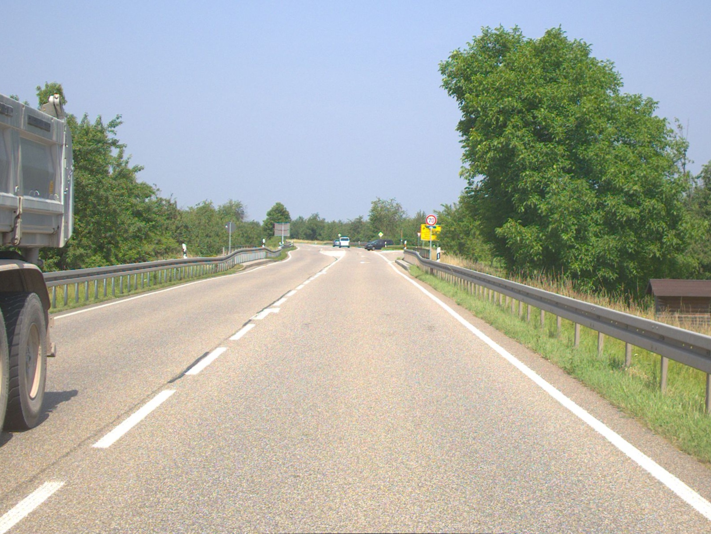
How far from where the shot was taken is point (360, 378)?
16546 mm

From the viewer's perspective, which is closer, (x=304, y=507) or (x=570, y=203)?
(x=304, y=507)

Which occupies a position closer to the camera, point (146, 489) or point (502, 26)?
point (146, 489)

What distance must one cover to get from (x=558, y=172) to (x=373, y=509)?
45.7 metres

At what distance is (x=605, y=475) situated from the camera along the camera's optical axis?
390 inches

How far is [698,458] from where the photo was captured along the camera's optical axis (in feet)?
35.2

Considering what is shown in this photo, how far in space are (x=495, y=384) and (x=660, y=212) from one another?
128 feet

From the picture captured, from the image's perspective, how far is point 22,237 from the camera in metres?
11.6

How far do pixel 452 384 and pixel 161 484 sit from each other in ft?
23.0

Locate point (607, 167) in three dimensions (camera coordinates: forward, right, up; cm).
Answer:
(5429, 900, 350)

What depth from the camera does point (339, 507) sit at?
8.62m

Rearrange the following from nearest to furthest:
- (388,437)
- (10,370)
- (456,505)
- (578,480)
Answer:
(456,505), (578,480), (10,370), (388,437)

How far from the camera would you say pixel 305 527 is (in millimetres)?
8021

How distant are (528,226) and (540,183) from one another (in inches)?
62.8

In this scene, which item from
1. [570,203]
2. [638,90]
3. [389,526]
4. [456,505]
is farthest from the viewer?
[638,90]

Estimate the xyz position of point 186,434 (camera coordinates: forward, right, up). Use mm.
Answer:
(11686, -1295, -1274)

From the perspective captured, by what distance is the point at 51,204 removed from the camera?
12.1 m

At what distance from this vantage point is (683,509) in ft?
28.7

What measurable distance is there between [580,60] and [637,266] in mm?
7949

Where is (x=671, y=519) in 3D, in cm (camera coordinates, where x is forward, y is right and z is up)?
(834, 173, -137)

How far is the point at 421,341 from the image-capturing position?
22.2 meters

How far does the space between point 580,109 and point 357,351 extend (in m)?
35.5

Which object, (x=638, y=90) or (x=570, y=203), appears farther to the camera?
(x=638, y=90)
